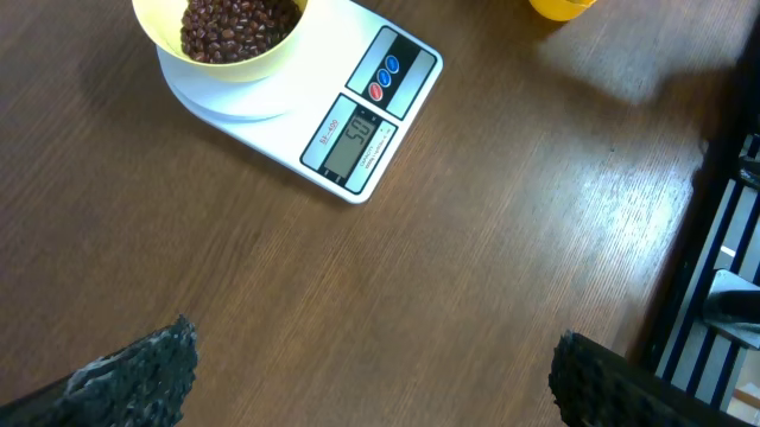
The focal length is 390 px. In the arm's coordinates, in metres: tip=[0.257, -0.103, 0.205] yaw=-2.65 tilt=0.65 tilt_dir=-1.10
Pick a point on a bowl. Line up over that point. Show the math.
Bowl: pixel (162, 18)
Where the gripper would land: (373, 308)
Gap right in the picture ≈ -0.152 m
Gap up in the picture ≈ 0.201 m
Picture right, in the arm's axes = (cos(yaw), sin(yaw)) = (cos(-2.65), sin(-2.65)) = (-0.882, -0.472)
Picture up, in the arm's axes = (-sin(yaw), cos(yaw)) = (0.472, -0.882)
Move = gap right × picture right + gap up × picture up = -0.152 × (-0.882, -0.472) + 0.201 × (0.472, -0.882) = (0.229, -0.106) m
New position = tip + move = (0.257, -0.103) + (0.229, -0.106) = (0.486, -0.209) m
Distance to move = √(0.229² + (-0.106)²) = 0.252 m
Already lined up (within 0.02 m)? 0.252 ≥ 0.02, so no
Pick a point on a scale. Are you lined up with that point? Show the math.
Scale: pixel (323, 116)
Where the gripper would land: (373, 308)
Gap right in the picture ≈ -0.042 m
Gap up in the picture ≈ 0.151 m
Picture right, in the arm's axes = (cos(yaw), sin(yaw)) = (cos(-2.65), sin(-2.65)) = (-0.882, -0.472)
Picture up, in the arm's axes = (-sin(yaw), cos(yaw)) = (0.472, -0.882)
Move = gap right × picture right + gap up × picture up = -0.042 × (-0.882, -0.472) + 0.151 × (0.472, -0.882) = (0.108, -0.113) m
New position = tip + move = (0.257, -0.103) + (0.108, -0.113) = (0.365, -0.216) m
Distance to move = √(0.108² + (-0.113)²) = 0.156 m
Lined up (within 0.02 m)? 0.156 ≥ 0.02, so no
